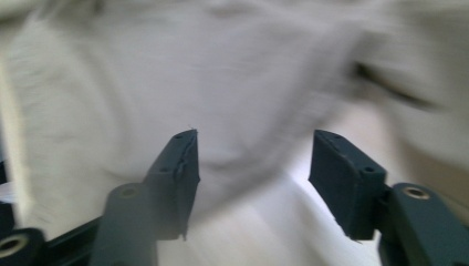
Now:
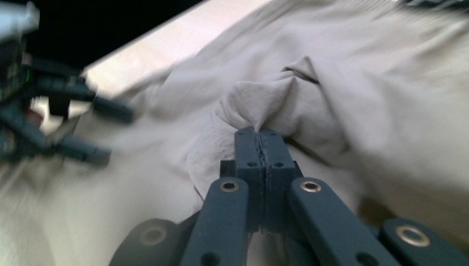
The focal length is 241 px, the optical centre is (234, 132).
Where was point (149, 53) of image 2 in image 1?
out of view
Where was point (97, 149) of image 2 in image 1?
moved
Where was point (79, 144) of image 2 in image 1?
moved
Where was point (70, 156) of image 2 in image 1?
moved
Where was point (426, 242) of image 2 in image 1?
on the gripper
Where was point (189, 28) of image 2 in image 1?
out of view
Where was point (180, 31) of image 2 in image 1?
out of view
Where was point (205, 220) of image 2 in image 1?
on the gripper
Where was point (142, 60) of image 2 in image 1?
out of view
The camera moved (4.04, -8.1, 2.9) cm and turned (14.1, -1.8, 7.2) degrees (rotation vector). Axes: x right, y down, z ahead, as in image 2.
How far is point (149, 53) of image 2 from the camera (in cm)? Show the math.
In image 1: out of view, so can't triangulate
Depth ≈ 37.3 cm
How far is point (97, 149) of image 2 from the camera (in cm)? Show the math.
In image 1: it moved, so can't triangulate
Depth ≈ 20.6 cm
